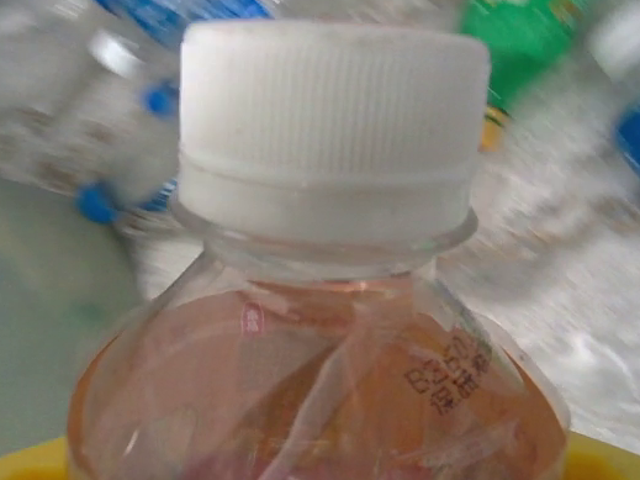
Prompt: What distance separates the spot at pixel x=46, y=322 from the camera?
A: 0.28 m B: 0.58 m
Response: A: 0.28 m

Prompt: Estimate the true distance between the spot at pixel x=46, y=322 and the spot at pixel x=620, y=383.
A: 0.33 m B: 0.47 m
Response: A: 0.33 m

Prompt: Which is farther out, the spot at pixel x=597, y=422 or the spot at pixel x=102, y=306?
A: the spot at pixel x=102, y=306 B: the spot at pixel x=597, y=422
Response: A: the spot at pixel x=102, y=306

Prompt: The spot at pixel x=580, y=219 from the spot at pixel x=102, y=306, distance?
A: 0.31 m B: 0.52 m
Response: A: 0.31 m

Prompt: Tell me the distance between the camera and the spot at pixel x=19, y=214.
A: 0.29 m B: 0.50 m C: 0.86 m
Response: A: 0.29 m

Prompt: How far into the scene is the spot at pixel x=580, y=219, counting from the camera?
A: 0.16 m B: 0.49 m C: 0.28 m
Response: C: 0.28 m

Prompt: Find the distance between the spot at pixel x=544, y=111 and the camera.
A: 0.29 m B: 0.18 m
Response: A: 0.29 m

